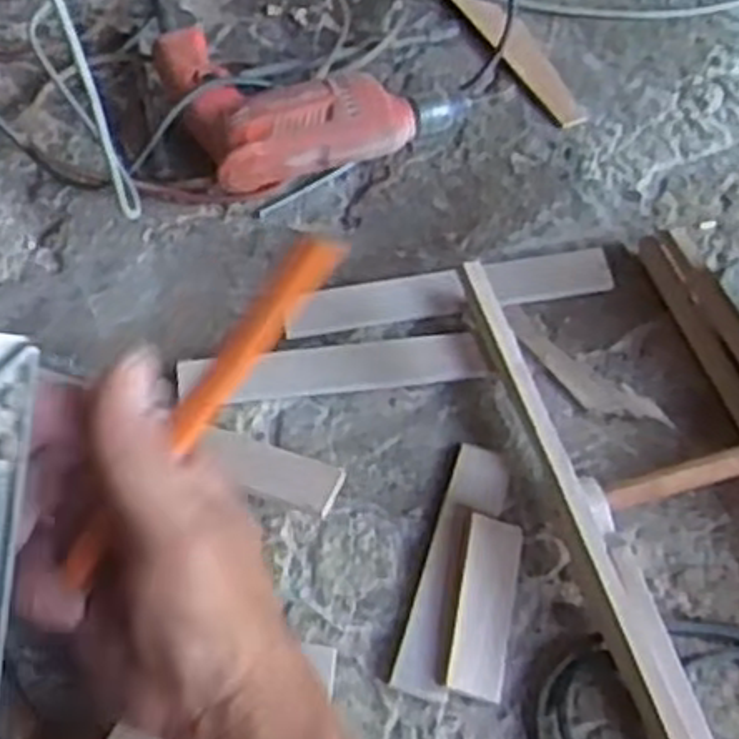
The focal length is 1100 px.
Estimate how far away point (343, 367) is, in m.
0.797
